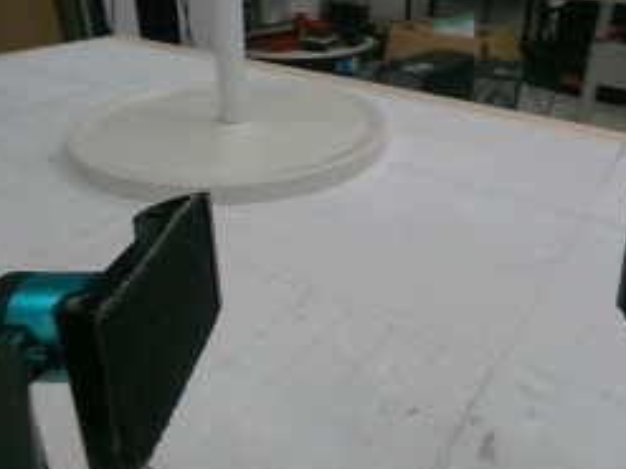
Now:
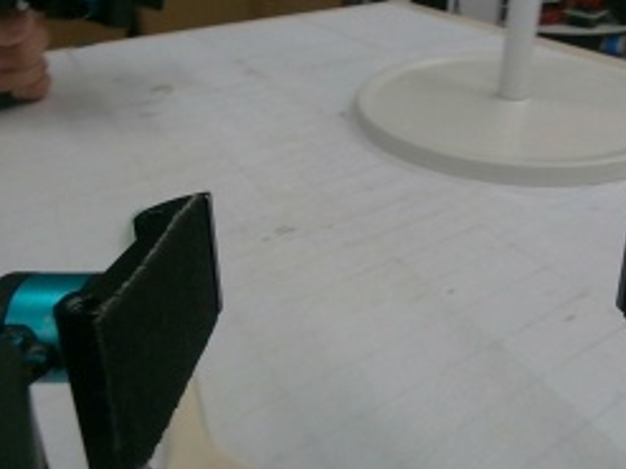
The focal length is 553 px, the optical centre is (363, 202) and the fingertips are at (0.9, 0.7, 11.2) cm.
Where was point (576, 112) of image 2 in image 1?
[295, 127]
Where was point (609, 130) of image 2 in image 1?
[325, 140]
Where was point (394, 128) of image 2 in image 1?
[110, 165]
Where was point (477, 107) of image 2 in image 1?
[200, 134]
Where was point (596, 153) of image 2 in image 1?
[314, 162]
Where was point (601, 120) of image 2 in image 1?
[318, 131]
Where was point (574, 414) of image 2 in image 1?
[306, 408]
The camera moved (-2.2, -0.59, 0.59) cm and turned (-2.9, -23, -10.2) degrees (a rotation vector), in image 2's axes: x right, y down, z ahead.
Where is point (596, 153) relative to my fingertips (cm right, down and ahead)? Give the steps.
In image 1: (314, 162)
Lens distortion: small
With the camera's turn undone = (314, 162) rotated by (2.9, 23, 10.2) degrees = (552, 143)
Shift in x = 552 − 596 = -44 px
Pixels from centre = 552 − 363 = 189 px
Depth = (focal length × move right − pixels from centre × move ahead) ÷ shift = (553 × (-2.2) − 189 × 0.59) ÷ (-44) = (-1216.6 − 111.51) ÷ (-44) = -1328.11 ÷ (-44) = 30.2 cm
Right of the camera = (x − centre x) × depth ÷ focal length = (596 − 363) × 30.2 ÷ 553 = 12.7 cm
Down from the camera = (y − centre y) × depth ÷ focal length = (153 − 202) × 30.2 ÷ 553 = -2.7 cm
Offset = (right, down, depth) − fingertips = (12.7, -2.7, 30.2) − (0.9, 0.7, 11.2) = (11.8, -3.4, 19.0) cm
Between the fingers? no
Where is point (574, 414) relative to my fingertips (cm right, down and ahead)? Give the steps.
In image 1: (306, 408)
Lens distortion: small
With the camera's turn undone = (306, 408) rotated by (2.9, 23, 10.2) degrees = (497, 388)
Shift in x = 497 − 574 = -77 px
Pixels from centre = 497 − 363 = 134 px
Depth = (focal length × move right − pixels from centre × move ahead) ÷ shift = (553 × (-2.2) − 134 × 0.59) ÷ (-77) = (-1216.6 − 79.06) ÷ (-77) = -1295.66 ÷ (-77) = 16.8 cm
Right of the camera = (x − centre x) × depth ÷ focal length = (574 − 363) × 16.8 ÷ 553 = 6.4 cm
Down from the camera = (y − centre y) × depth ÷ focal length = (414 − 202) × 16.8 ÷ 553 = 6.4 cm
Offset = (right, down, depth) − fingertips = (6.4, 6.4, 16.8) − (0.9, 0.7, 11.2) = (5.5, 5.7, 5.6) cm
Between the fingers? no
